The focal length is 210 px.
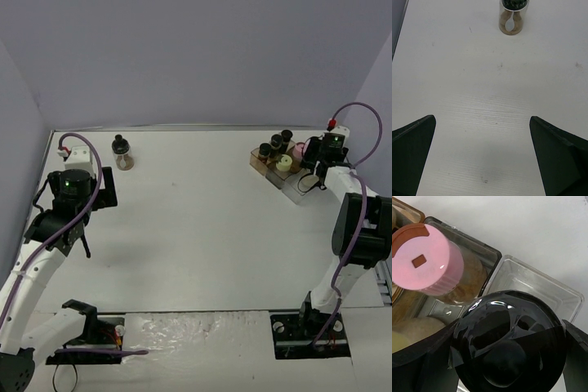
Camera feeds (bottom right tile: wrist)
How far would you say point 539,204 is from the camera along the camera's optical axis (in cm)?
24.3

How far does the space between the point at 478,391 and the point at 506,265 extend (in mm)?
144

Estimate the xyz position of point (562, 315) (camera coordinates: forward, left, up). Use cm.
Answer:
(22.8, -8.3, -2.4)

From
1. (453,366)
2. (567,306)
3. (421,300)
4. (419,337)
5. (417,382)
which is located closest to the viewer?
(417,382)

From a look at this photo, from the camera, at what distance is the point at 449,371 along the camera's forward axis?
11.2cm

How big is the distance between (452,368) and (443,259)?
0.227 feet

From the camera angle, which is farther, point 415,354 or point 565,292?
point 565,292

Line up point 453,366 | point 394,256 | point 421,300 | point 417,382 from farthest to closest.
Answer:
point 421,300, point 394,256, point 453,366, point 417,382

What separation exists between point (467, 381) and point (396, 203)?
17.0cm

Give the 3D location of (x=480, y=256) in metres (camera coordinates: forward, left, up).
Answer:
(0.195, 0.009, 0.035)

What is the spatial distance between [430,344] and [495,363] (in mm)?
33

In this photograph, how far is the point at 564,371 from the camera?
0.119 meters

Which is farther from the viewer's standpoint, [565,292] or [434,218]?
[565,292]

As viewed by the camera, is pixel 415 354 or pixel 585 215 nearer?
pixel 415 354

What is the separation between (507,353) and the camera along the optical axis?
0.105 m

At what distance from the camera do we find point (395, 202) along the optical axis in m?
0.194

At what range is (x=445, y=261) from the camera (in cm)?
13.9

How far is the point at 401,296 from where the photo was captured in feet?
0.726

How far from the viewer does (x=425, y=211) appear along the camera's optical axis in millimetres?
264

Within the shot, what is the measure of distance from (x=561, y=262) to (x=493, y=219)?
9.6 centimetres

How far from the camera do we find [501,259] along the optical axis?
18.0cm

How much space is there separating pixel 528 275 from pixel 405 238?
0.448 ft

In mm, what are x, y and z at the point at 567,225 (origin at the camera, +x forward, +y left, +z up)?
(235, -92, 81)
